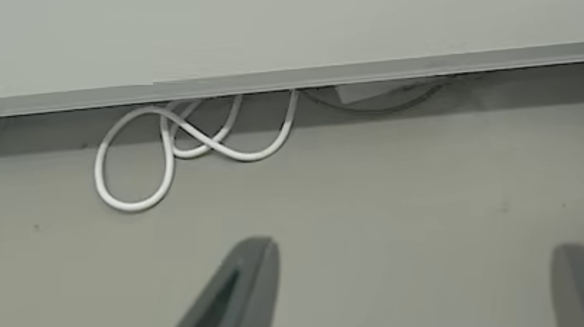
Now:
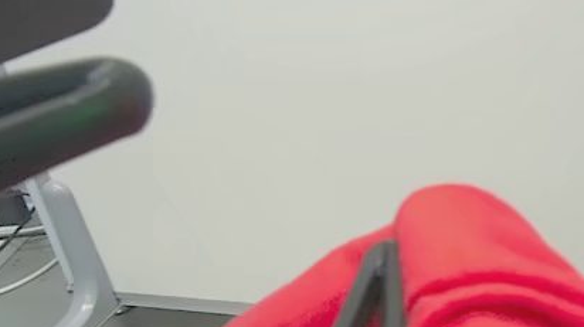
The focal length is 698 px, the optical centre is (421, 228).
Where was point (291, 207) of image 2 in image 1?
out of view
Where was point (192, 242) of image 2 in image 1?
out of view
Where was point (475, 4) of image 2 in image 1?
out of view
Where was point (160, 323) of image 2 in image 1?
out of view
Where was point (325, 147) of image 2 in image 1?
out of view
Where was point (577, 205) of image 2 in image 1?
out of view
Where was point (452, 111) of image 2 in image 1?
out of view
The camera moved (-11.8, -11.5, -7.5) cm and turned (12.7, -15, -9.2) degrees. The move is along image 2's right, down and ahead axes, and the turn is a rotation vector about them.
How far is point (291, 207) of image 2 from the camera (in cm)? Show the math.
Match in image 1: out of view, so can't triangulate
Estimated depth ≈ 76.9 cm
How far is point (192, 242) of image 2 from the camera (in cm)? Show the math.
Match in image 1: out of view, so can't triangulate
Estimated depth ≈ 84.4 cm
